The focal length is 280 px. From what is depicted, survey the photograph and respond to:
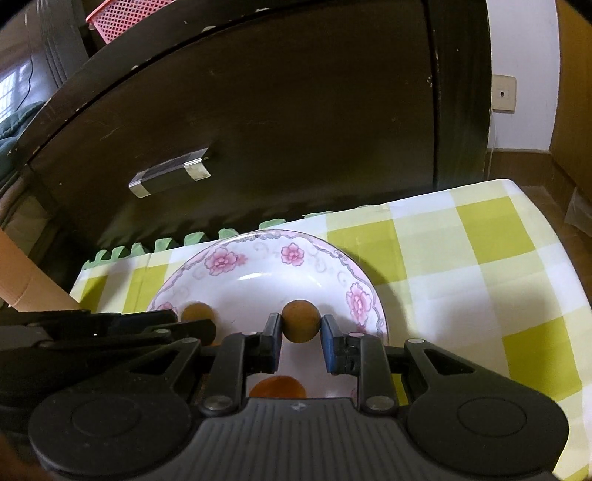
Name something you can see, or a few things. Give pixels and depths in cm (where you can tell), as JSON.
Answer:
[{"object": "wall socket", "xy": [502, 93], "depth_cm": 40.0}, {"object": "orange", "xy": [278, 387], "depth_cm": 13.3}, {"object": "pink basket", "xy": [125, 16]}, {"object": "clear handle", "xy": [170, 177]}]

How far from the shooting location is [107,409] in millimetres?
45

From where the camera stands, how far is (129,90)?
0.16m

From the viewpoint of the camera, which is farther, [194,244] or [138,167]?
[194,244]

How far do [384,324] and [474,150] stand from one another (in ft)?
0.52

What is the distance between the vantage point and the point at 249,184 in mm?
228

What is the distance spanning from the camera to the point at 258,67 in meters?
0.15

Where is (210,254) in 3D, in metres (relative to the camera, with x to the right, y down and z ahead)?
(-0.068, -0.002, 0.208)

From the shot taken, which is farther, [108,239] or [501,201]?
[108,239]

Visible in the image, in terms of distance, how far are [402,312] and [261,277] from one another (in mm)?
104

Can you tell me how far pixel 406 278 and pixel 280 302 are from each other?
0.293ft

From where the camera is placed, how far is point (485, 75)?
0.409ft

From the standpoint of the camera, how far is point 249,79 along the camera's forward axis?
157 millimetres

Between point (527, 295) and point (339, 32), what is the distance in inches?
8.23

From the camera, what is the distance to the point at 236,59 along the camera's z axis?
0.14m

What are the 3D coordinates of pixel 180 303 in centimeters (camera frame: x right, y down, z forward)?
(-9.3, 3.6, 20.2)

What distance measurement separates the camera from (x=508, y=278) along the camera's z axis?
15.0 cm

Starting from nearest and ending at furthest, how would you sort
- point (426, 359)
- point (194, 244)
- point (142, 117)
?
point (426, 359) → point (142, 117) → point (194, 244)
